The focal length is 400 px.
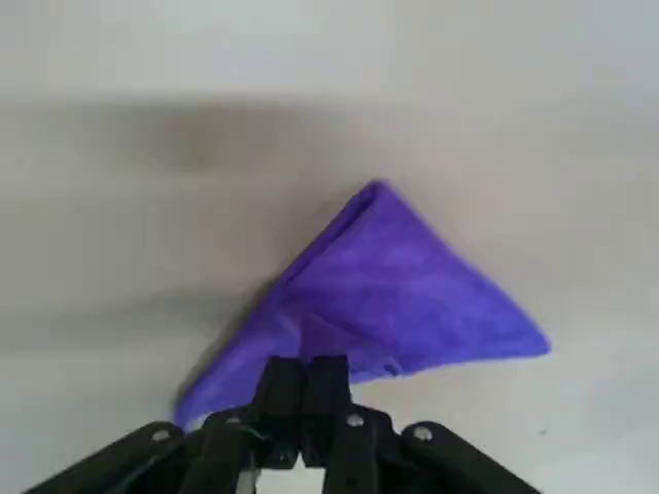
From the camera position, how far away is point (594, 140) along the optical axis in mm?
242

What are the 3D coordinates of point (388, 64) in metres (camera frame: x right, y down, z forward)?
(0.028, -0.092, 0.195)

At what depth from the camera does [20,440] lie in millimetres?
243

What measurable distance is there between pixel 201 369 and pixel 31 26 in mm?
193

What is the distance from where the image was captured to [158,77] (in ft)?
0.577

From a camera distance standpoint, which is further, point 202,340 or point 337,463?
point 202,340

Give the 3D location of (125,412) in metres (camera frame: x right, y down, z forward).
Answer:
(-0.132, 0.102, 0.251)

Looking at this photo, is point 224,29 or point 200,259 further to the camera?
point 200,259

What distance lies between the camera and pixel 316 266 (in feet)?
0.745

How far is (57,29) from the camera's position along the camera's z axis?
0.161 m

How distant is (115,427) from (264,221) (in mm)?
170

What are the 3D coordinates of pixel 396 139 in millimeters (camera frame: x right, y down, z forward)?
(34, -60, 213)

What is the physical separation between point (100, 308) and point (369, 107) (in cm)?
18.0

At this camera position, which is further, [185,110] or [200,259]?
[200,259]

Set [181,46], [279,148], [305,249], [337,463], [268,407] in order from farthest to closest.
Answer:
[305,249] > [279,148] > [181,46] > [268,407] > [337,463]

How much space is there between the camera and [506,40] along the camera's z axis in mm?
203

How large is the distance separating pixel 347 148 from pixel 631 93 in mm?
175

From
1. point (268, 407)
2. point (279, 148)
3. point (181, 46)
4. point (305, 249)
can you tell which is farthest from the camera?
point (305, 249)

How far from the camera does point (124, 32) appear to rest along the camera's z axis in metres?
0.166

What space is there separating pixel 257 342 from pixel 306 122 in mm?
129

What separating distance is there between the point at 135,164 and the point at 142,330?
0.320 feet

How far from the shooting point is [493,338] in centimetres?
29.1

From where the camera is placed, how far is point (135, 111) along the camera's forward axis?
0.590 ft
